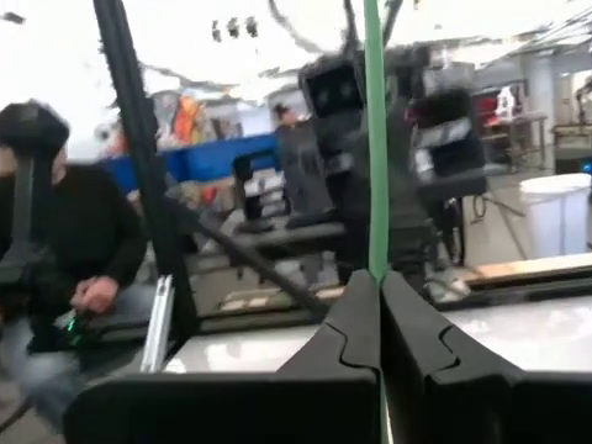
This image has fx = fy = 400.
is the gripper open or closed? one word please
closed
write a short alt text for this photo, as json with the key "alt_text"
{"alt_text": "a black robot gripper and a long green strip in front of a white surface, with a cluttered workshop and a seated person in the blurry background"}
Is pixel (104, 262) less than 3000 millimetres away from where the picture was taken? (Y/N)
Y
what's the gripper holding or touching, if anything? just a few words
a long, thin green strip
